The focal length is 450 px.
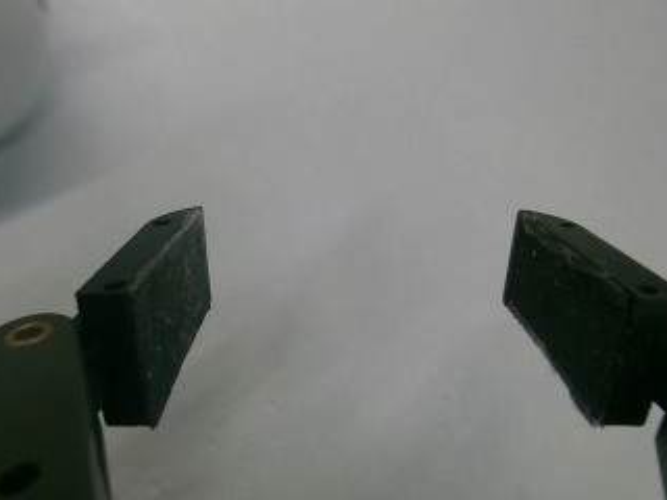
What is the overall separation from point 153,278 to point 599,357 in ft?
0.26

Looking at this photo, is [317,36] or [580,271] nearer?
[580,271]

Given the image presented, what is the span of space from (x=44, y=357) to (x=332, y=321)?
96 millimetres

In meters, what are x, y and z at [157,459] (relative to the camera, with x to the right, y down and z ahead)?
(-0.049, 0.058, 0.123)

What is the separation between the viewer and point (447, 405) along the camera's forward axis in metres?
0.14

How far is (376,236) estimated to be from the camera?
16.9 cm

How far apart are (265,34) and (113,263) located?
0.532 ft

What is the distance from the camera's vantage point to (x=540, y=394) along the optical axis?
0.15m

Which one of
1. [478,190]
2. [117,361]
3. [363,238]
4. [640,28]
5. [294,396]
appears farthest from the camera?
[640,28]

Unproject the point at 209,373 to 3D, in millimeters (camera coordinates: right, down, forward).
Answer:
(-38, 38, 136)

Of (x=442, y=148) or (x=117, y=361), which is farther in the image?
(x=442, y=148)

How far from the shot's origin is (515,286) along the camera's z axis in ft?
0.34

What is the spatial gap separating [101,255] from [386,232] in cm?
10.0

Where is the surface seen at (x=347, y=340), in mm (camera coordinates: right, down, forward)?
(4, 30, 149)

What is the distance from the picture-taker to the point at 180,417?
129 millimetres

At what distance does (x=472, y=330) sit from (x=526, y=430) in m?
0.04

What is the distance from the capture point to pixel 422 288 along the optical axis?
0.535ft

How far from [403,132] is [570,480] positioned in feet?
0.46

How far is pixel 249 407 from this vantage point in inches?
5.28

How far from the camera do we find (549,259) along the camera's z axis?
91 millimetres

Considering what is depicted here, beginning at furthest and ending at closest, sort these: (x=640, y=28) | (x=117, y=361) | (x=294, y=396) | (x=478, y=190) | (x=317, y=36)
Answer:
(x=640, y=28) → (x=317, y=36) → (x=478, y=190) → (x=294, y=396) → (x=117, y=361)

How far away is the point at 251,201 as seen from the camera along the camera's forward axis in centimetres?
16.6

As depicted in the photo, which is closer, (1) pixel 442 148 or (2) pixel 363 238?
(2) pixel 363 238
